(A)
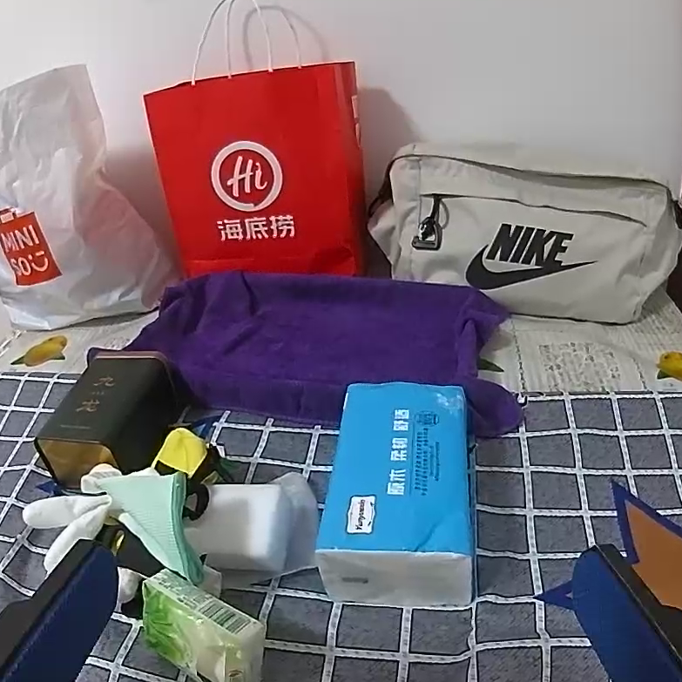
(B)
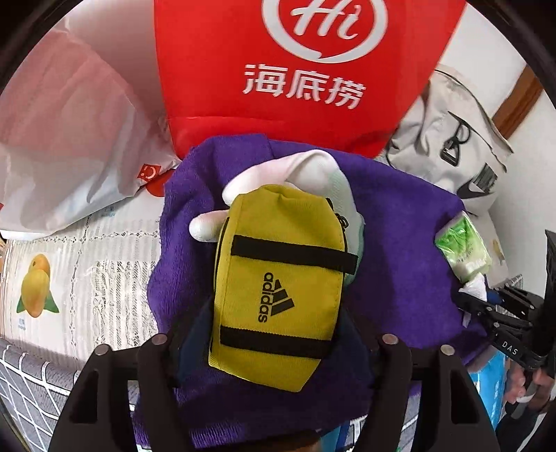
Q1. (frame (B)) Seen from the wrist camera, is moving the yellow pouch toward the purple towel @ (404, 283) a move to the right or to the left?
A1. right

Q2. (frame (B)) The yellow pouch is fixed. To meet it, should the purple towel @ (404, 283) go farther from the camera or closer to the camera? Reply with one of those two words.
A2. closer

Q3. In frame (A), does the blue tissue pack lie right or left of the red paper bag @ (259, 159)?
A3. right

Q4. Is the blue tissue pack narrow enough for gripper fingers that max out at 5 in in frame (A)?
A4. yep

